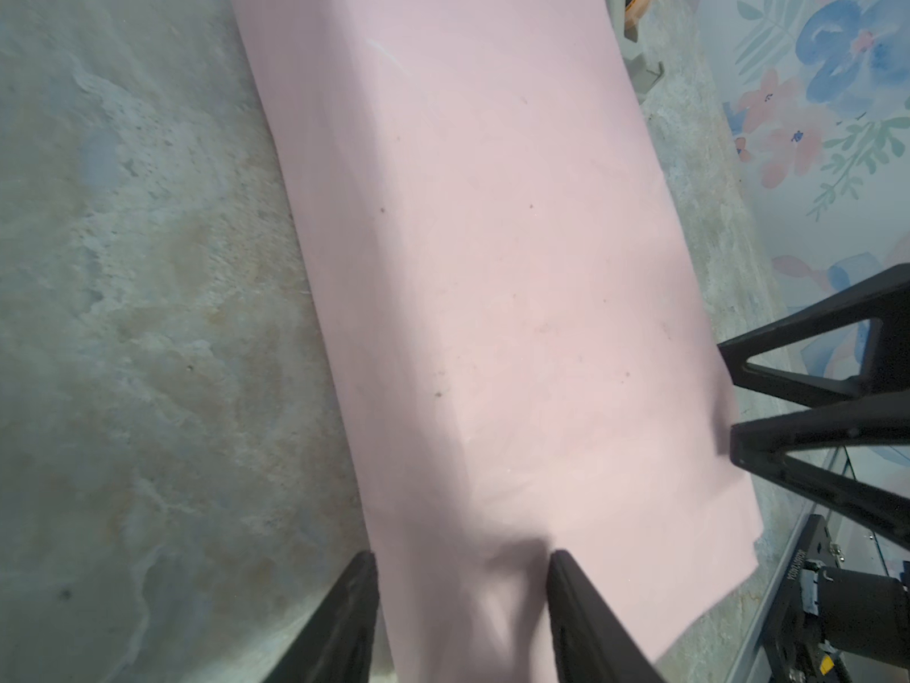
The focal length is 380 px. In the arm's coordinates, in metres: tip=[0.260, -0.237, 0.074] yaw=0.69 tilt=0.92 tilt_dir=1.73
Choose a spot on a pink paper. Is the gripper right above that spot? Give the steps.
Pink paper: pixel (534, 387)
Spot straight below the gripper: (463, 571)
Error right in the image ≈ 0.012 m
Error up in the image ≈ 0.042 m
Image right, in the arm's axes = (cos(yaw), sin(yaw)) = (cos(0.69), sin(0.69)) = (0.771, 0.637)
Image up, in the arm's axes = (-sin(yaw), cos(yaw)) = (-0.637, 0.771)
Move = error right × image right + error up × image up = 0.012 × (0.771, 0.637) + 0.042 × (-0.637, 0.771) = (-0.018, 0.040) m
Goal = tip + move = (0.260, -0.237) + (-0.018, 0.040) = (0.242, -0.197) m
Length of the move = √((-0.018)² + 0.040²) = 0.044 m
Lined up (within 0.02 m)? 0.044 ≥ 0.02, so no
